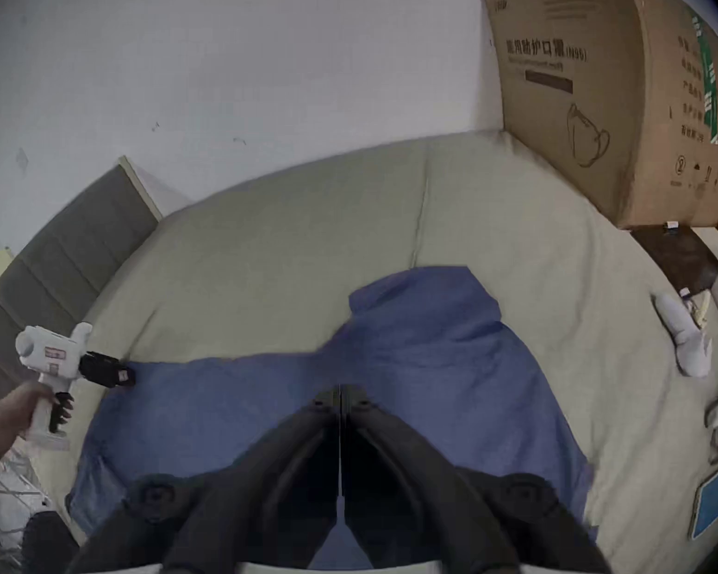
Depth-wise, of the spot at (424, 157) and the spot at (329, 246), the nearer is the spot at (329, 246).
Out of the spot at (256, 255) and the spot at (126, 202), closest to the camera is the spot at (256, 255).
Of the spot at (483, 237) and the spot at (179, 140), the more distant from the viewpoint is the spot at (179, 140).
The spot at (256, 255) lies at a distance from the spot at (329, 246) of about 15.8 centimetres.
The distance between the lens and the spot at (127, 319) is 46.3 centimetres.
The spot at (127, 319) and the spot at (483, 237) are 76.3 centimetres apart.
